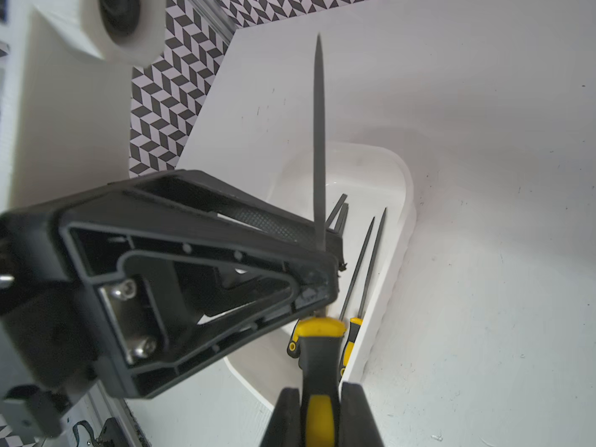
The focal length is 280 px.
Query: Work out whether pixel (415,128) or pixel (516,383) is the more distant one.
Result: Pixel (415,128).
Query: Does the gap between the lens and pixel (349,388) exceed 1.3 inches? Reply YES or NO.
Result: YES.
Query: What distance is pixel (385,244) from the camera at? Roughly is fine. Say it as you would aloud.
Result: Twelve inches.
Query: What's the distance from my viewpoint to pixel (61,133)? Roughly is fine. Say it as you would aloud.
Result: Four inches.
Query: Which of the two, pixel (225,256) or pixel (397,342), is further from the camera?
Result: Pixel (397,342).
